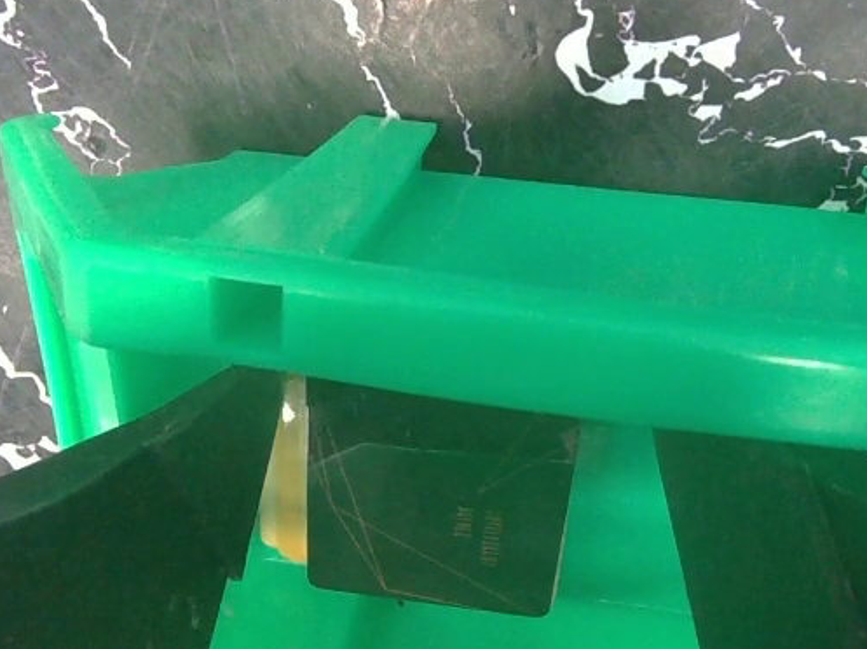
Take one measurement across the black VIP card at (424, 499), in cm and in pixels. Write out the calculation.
True size ≈ 5.2 cm
Endpoints: (309, 482), (566, 520)
Size in the image = sqrt((566 - 309)^2 + (520 - 482)^2) = 260 px
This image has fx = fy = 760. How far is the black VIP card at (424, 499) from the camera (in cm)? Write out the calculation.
Depth = focal length * true size / size in the image = 760 * 5.2 / 260 = 15.2 cm
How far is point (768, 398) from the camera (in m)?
0.071
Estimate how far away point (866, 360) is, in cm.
6.9
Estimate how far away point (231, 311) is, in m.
0.071
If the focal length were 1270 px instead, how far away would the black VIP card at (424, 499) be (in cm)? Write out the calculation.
Depth = focal length * true size / size in the image = 1270 * 5.2 / 260 = 25.4 cm
